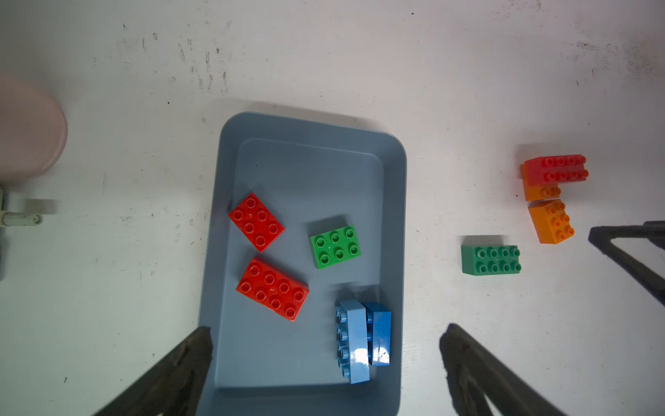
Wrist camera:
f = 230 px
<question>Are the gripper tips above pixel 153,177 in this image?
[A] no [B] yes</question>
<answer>A</answer>
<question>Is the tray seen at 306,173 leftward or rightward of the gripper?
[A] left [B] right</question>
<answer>A</answer>
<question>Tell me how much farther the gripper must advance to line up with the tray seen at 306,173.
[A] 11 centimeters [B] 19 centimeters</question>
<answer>B</answer>
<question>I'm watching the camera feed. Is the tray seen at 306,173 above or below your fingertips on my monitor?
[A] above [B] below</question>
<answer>A</answer>
